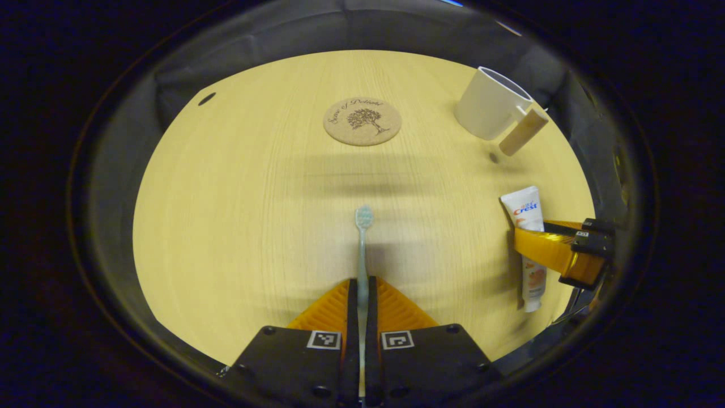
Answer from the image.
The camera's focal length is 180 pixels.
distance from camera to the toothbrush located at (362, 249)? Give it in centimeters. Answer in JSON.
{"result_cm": 16.8}
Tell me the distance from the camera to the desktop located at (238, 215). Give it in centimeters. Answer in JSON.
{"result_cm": 17.9}
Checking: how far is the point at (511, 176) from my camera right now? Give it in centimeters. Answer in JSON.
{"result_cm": 19.5}
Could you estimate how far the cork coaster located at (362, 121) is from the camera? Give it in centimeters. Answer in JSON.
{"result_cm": 20.9}
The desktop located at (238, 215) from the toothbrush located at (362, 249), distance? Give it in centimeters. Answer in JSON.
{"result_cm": 15.3}
